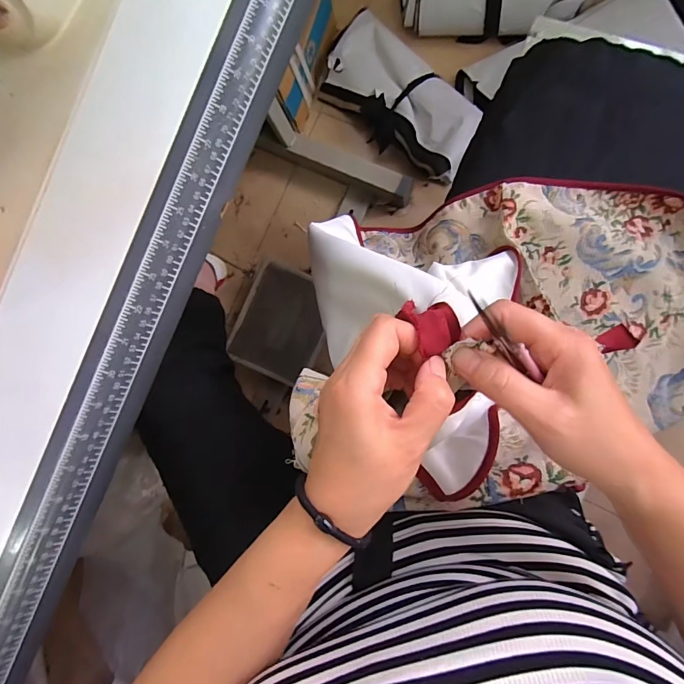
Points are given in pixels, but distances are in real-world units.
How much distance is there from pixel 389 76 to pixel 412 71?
54 millimetres

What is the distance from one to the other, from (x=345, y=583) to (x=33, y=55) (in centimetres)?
45.6

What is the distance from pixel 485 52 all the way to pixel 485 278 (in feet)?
2.528

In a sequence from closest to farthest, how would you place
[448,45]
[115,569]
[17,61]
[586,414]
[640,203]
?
[586,414] → [17,61] → [640,203] → [448,45] → [115,569]

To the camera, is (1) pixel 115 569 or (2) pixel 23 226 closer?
(2) pixel 23 226

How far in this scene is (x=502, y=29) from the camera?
0.869 m

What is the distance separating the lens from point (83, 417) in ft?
0.979

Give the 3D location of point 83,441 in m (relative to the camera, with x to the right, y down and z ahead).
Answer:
(-0.190, 0.074, 0.302)

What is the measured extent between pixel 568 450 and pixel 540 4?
1.016m

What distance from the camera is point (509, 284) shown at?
17.46 inches

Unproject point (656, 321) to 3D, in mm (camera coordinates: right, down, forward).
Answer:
(373, -24, 459)

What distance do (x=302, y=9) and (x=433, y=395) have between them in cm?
30.0

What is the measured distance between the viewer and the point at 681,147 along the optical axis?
1.543 feet

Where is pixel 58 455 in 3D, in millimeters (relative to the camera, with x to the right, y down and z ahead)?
(-208, 84, 302)

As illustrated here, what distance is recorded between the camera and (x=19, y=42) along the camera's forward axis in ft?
0.961

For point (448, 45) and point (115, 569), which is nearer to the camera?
point (448, 45)

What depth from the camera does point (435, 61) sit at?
94.2 cm

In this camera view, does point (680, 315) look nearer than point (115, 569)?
Yes

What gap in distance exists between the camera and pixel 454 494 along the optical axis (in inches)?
12.28

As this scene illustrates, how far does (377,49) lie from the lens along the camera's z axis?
0.887 meters

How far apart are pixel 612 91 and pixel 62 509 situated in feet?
2.274

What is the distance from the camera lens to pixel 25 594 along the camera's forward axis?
0.312 meters

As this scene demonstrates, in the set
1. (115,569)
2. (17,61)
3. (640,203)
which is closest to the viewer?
(17,61)
